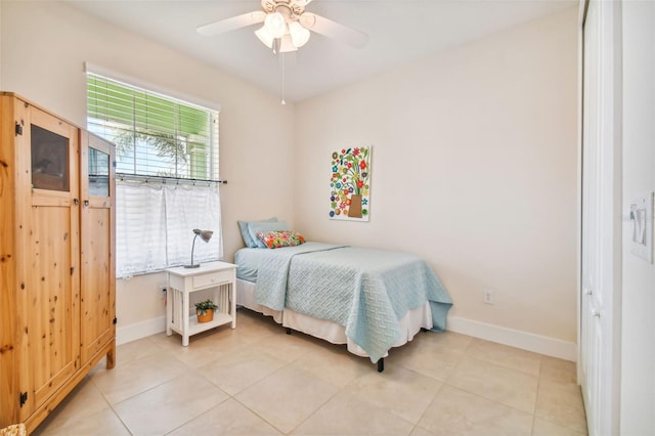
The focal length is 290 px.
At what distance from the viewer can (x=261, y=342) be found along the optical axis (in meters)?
2.54

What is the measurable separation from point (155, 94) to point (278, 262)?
6.30ft

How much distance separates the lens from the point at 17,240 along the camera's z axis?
4.06 ft

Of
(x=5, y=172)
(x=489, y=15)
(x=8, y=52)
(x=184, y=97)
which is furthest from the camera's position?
(x=184, y=97)

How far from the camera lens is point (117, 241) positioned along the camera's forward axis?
2.44m

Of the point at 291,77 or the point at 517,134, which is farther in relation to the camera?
the point at 291,77

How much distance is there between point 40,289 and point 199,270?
48.0 inches

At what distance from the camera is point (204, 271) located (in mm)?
2561

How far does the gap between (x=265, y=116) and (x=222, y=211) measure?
4.45ft

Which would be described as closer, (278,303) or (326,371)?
(326,371)

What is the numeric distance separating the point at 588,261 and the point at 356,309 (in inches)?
52.7

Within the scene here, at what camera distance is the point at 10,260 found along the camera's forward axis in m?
1.22

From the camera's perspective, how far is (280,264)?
272 cm

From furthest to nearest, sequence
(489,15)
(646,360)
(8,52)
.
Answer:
(489,15) > (8,52) > (646,360)

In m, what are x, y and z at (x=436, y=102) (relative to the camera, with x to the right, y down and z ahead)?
(1.05, -1.11, 2.84)

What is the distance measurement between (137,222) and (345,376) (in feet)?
6.99

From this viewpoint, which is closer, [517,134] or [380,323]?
[380,323]

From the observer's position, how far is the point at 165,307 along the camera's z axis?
2760 mm

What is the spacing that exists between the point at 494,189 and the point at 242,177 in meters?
2.62

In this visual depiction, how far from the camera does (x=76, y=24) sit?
88.0 inches

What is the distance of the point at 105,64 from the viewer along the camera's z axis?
2404 millimetres

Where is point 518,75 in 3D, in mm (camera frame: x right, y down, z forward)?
(1567, -1172, 2414)

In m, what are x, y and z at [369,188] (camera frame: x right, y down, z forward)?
(0.48, -0.33, 3.31)
